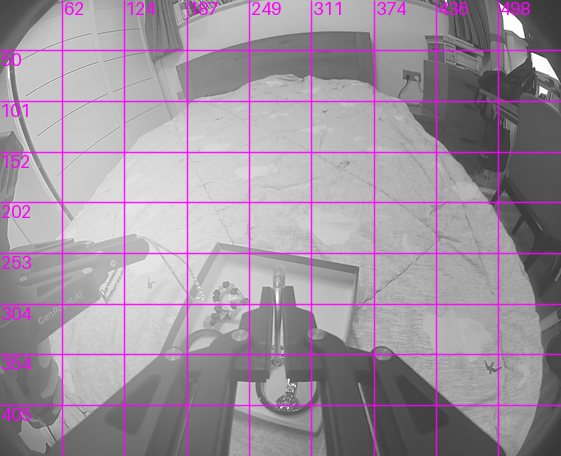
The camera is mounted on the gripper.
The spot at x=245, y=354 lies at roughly 7.1 cm from the camera.
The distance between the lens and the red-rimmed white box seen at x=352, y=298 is 24.7 cm.
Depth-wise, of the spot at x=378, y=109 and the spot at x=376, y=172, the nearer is the spot at x=376, y=172.
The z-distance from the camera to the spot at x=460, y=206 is 31.4 cm.
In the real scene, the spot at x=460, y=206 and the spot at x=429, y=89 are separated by 149.4 cm, point to point.
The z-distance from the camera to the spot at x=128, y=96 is 110.9 cm.
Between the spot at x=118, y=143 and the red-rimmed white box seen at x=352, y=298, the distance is 169.7 cm.
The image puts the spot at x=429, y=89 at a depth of 103.0 cm.
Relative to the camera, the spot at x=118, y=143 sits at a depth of 113.6 cm.
